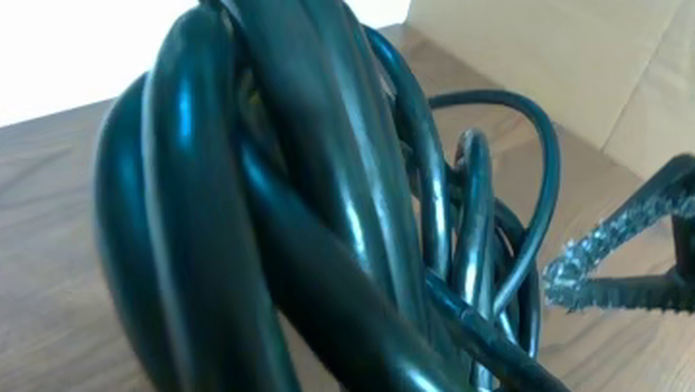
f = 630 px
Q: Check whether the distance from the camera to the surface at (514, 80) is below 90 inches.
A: Yes
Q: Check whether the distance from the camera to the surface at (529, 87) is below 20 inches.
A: No
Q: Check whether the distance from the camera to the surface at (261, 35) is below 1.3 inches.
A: No
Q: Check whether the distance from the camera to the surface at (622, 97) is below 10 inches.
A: No
